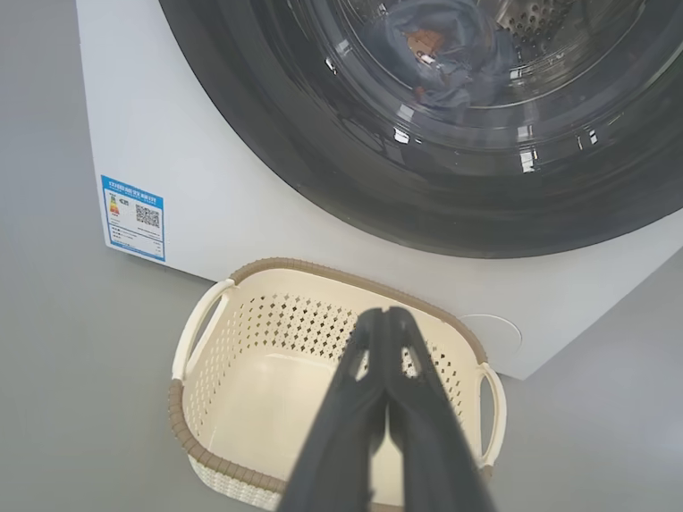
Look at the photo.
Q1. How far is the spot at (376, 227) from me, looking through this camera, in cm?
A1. It's about 40.5 centimetres away.

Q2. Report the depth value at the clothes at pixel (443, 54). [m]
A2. That's 0.392 metres.

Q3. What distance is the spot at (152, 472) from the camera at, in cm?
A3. 43.4 centimetres from the camera.

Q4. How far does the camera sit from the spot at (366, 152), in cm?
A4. Estimated at 36.1 centimetres.

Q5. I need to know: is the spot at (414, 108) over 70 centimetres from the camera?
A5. No

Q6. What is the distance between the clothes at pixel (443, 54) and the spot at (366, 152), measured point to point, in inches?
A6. Somewhere around 5.1 inches.

